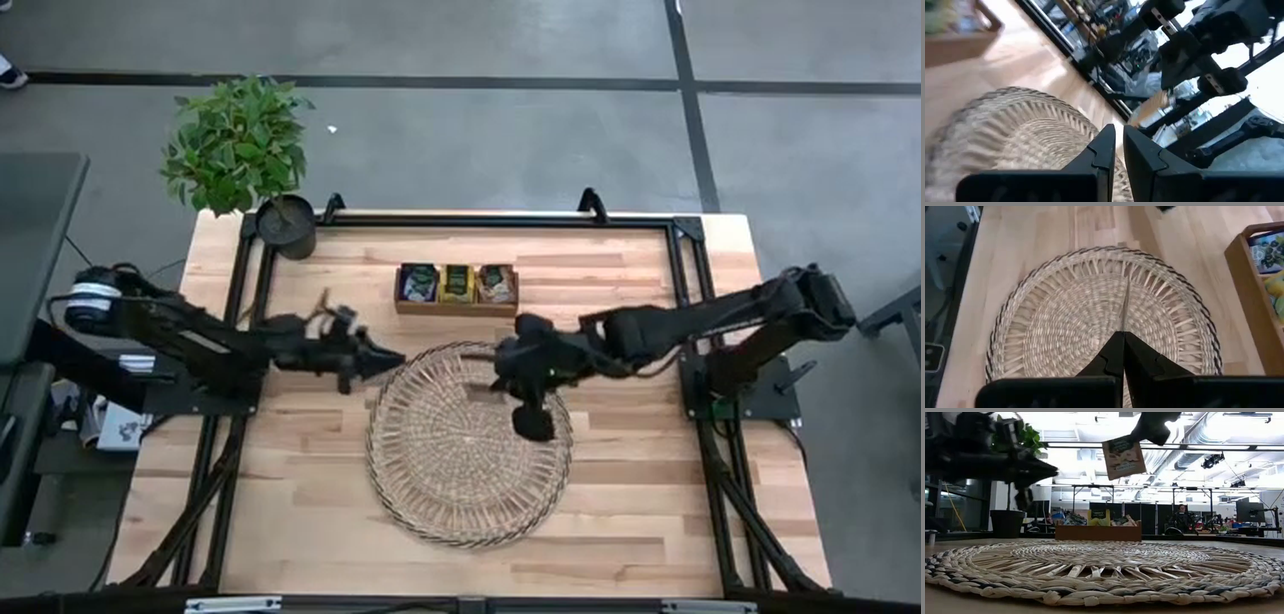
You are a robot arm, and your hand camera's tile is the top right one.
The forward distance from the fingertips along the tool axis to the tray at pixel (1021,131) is 12.0cm.
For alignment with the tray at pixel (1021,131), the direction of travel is left.
